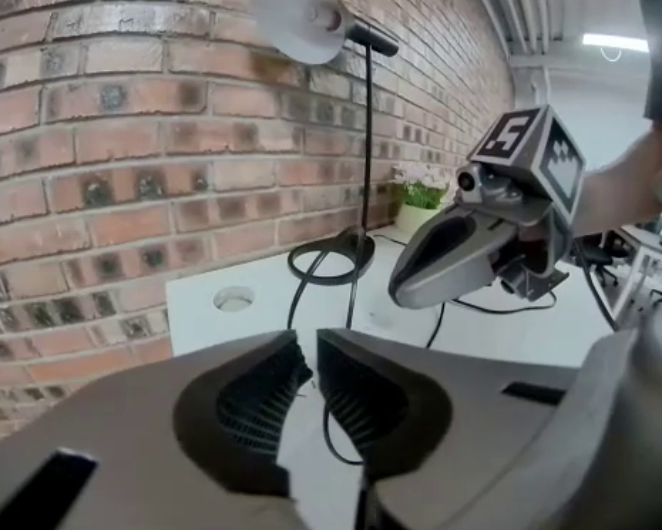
**Tell me if the spot at pixel (247, 61) is farther away than the spot at pixel (379, 210).**
No.

**Depth ordering question: the spot at pixel (332, 147) in front of the spot at pixel (461, 70) relative to the camera?**
Yes.

**Estimate how far the spot at pixel (336, 289) lies from the spot at pixel (249, 143) in the physical scene.**
Straight line: 0.274 m.

**How far is the spot at pixel (352, 33) from me, looking through this camera?**
0.227 m, roughly.

**Taking 0.21 m as the threshold, is the spot at pixel (336, 289) beyond it from the camera?**
Yes.

**Give the depth of the spot at pixel (249, 143) relative to the camera.**
Roughly 0.291 m from the viewpoint.

